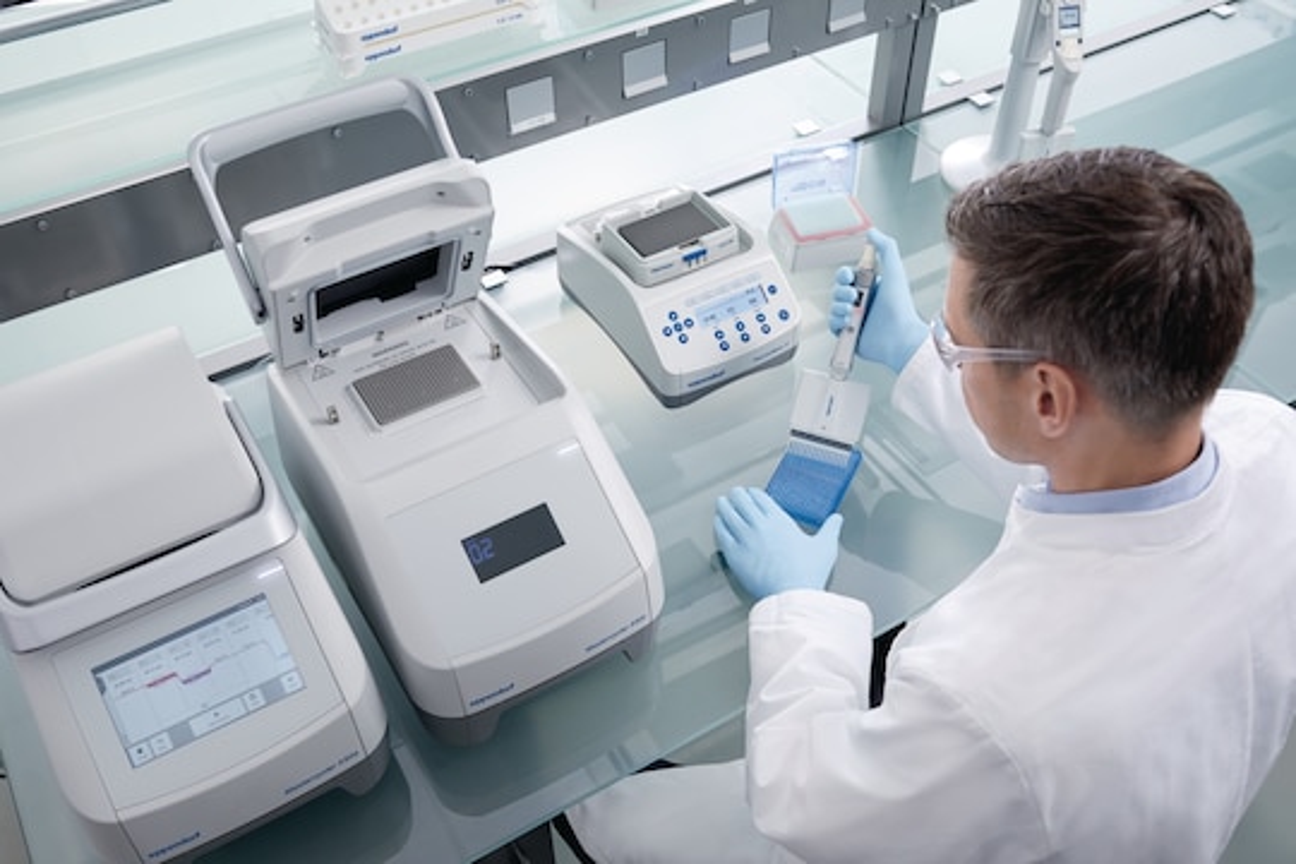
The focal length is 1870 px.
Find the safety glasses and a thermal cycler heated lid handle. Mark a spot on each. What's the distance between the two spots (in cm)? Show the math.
Safety glasses: at (973, 354), depth ≈ 138.8 cm
Thermal cycler heated lid handle: at (313, 157), depth ≈ 162.6 cm
Offset across the image ≈ 56.3 cm
Depth offset = 162.6 − 138.8 = 23.8 cm
Total distance = √(offset across the image² + depth offset²) = √(56.3² + 23.8²) = 61.1 cm
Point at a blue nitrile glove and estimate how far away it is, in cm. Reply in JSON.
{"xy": [884, 313], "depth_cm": 181.2}
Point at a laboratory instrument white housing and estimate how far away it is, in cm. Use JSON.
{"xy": [433, 426], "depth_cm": 156.4}
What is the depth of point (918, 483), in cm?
179.1
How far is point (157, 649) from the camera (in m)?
1.412
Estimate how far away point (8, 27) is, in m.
1.617
